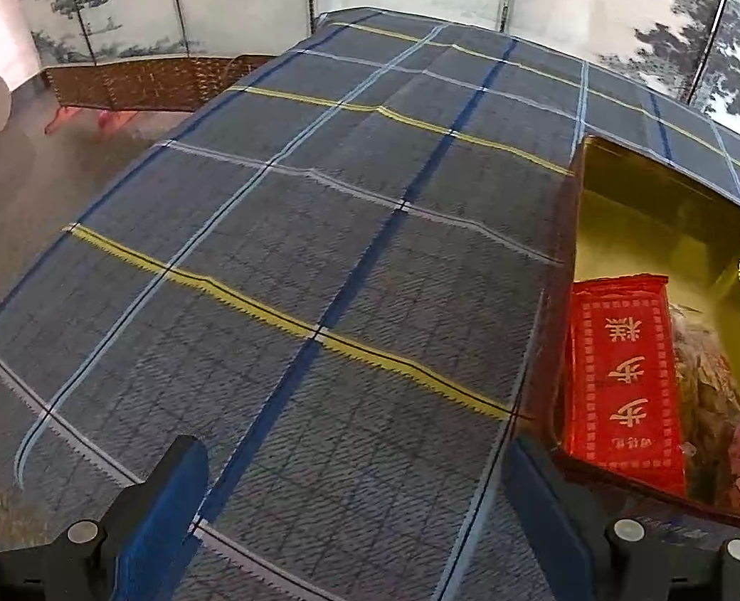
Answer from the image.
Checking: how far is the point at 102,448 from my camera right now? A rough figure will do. Approximately 0.17 m
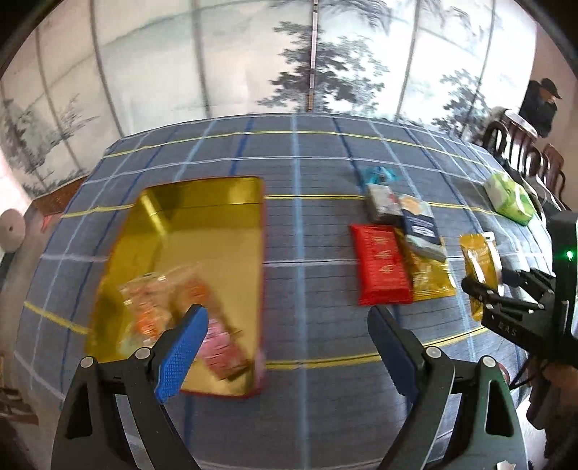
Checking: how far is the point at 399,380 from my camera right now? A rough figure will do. Approximately 0.07 m
